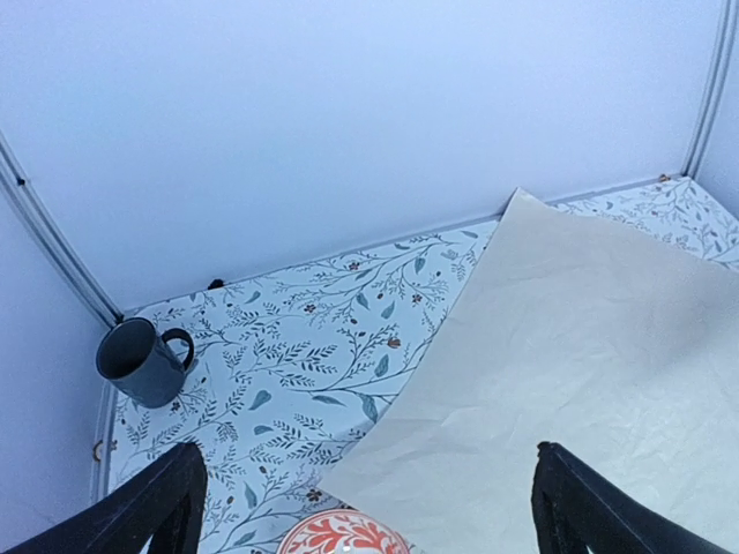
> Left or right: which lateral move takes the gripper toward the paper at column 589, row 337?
right
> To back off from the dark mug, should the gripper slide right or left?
right
